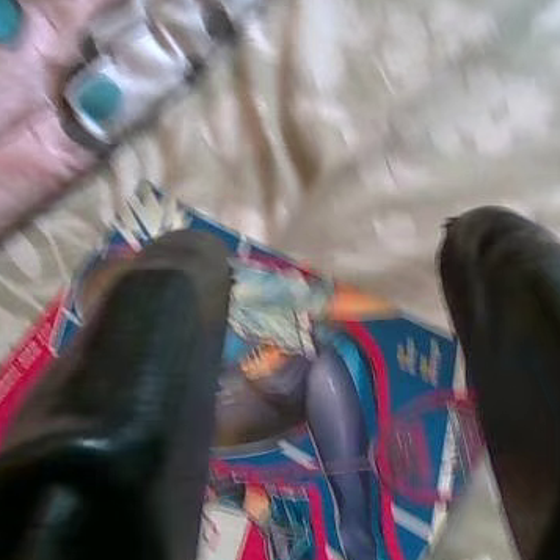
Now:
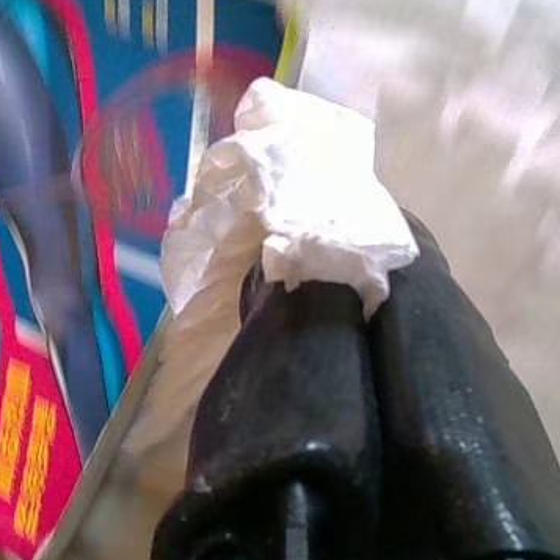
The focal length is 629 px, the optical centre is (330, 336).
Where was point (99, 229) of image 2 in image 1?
[384, 494]
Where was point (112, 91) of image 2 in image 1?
[398, 407]
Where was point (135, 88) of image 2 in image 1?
[413, 406]
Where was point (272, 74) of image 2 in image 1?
hidden
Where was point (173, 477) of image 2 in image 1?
out of view
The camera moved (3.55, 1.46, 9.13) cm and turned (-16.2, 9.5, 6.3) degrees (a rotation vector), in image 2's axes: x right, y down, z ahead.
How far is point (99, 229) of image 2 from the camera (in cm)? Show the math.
Match in image 1: (384, 494)
Lens distortion: small
With the camera's turn undone = (384, 494) rotated by (16.2, -9.5, -6.3) degrees = (286, 312)
Parallax in x = 286 − 99 = 187 px
Pixels from centre = 286 − 330 = -44 px
Depth = (focal length × move right − pixels from centre × move ahead) / parallax = (629 × 3.55 − (-44) × 9.13) / 187 = (2232.95 − (-401.72)) / 187 = 2634.67 / 187 = 14.1 cm
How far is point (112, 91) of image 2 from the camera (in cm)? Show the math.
Match in image 1: (398, 407)
Lens distortion: small
With the camera's turn undone = (398, 407) rotated by (16.2, -9.5, -6.3) degrees = (291, 226)
Parallax in x = 291 − 112 = 179 px
Pixels from centre = 291 − 330 = -39 px
Depth = (focal length × move right − pixels from centre × move ahead) / parallax = (629 × 3.55 − (-39) × 9.13) / 179 = (2232.95 − (-356.07)) / 179 = 2589.02 / 179 = 14.5 cm
